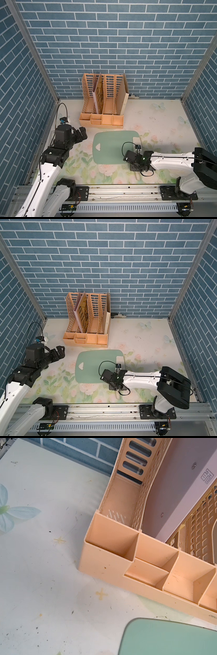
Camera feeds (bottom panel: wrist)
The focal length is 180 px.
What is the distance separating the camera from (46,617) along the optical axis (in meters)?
0.291

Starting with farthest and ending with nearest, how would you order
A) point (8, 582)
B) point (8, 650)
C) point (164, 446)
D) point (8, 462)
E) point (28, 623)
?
point (8, 462) > point (164, 446) > point (8, 582) > point (28, 623) > point (8, 650)

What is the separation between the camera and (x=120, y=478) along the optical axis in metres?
0.539

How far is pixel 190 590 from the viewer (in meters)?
0.354

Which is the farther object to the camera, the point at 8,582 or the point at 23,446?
the point at 23,446

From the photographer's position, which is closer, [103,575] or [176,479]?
[176,479]

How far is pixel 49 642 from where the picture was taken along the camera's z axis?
0.271 m

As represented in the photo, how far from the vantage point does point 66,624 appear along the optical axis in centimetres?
29.2

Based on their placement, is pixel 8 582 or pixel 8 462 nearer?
pixel 8 582

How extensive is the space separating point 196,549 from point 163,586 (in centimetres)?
14.9

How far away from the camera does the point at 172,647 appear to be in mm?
311

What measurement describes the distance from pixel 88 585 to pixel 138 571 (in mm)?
99

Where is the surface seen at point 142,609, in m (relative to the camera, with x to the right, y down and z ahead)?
(0.068, 0.121, 0.338)

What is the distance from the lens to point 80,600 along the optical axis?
1.049 feet

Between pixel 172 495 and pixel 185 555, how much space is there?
9.9cm

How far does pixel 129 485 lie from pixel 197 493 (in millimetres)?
307

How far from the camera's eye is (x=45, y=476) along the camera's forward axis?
46.8 cm

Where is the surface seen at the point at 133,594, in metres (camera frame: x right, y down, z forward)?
(0.050, 0.094, 0.351)

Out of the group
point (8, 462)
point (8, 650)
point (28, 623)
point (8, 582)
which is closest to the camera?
point (8, 650)

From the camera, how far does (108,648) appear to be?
286mm

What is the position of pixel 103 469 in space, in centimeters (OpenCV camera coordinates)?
(-1.5, -21.0, 57.0)

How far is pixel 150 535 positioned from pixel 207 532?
0.145 meters

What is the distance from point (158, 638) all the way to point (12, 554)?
0.311 metres
